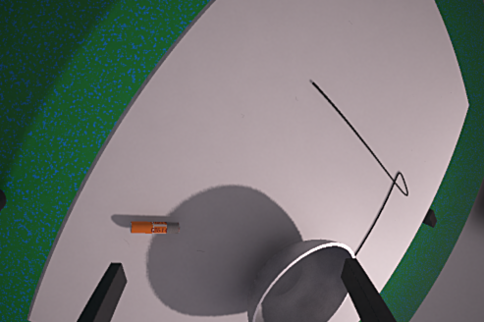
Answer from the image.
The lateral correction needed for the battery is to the left.
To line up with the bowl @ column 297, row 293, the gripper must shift right.
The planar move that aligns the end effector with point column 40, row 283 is 183 millimetres left and 84 millimetres down.
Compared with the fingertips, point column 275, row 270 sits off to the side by 42 millimetres right.
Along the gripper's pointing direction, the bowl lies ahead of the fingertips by 173 millimetres.
